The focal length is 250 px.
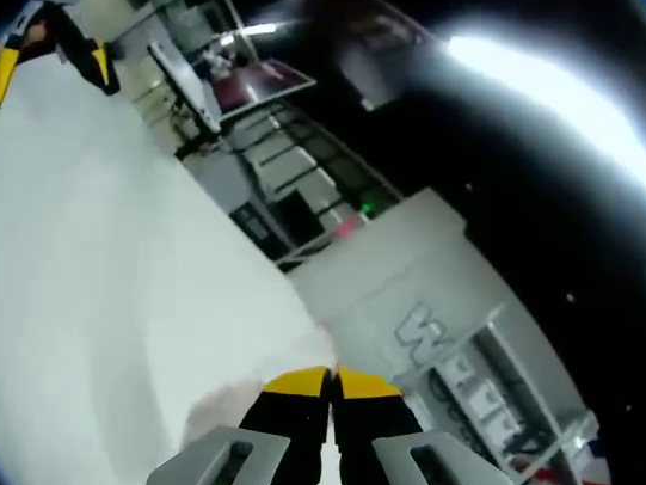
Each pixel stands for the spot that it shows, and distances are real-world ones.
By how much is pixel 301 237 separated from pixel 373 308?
1169 millimetres

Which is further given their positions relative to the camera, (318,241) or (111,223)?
(318,241)

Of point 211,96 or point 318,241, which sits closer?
point 211,96

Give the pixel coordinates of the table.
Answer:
(106,253)

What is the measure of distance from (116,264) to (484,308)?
3103mm

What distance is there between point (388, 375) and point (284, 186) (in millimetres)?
3484

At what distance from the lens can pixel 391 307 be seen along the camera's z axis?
2672mm

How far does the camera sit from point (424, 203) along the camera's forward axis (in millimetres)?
3054

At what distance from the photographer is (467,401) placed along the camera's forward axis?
147.1 centimetres

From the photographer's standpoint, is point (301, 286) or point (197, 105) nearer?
point (197, 105)

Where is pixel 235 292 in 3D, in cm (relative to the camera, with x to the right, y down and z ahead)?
(-17.7, 10.0, 48.5)

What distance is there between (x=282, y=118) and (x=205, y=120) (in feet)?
18.09

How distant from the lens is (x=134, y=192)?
11.50 inches

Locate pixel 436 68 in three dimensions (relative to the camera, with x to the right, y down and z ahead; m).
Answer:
(0.292, -0.457, 0.496)

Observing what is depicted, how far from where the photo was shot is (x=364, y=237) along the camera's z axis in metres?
3.01

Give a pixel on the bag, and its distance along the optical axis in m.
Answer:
(220, 415), 0.208 m

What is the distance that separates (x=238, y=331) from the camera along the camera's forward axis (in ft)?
1.27

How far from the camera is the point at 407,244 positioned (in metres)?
2.86

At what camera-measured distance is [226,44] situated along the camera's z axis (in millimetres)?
3908
